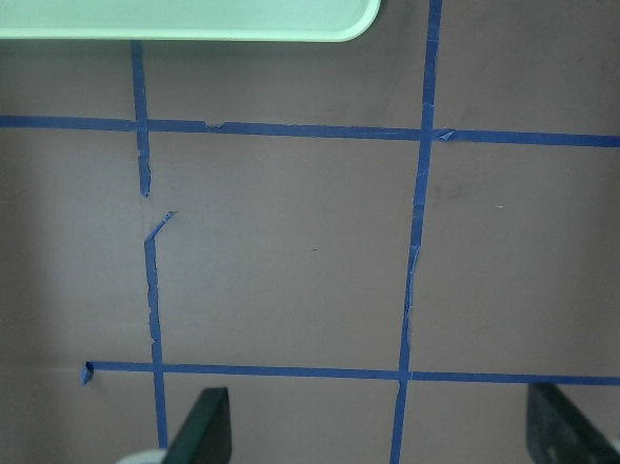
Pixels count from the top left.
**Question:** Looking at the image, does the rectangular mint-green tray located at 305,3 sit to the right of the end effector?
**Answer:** No

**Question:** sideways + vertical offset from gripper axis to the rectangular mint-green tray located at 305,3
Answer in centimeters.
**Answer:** Left 4.0 centimeters / up 20.4 centimeters

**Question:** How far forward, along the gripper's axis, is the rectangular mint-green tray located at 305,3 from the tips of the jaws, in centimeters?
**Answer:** 24.6 centimeters

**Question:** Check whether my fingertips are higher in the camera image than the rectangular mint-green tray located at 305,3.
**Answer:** No

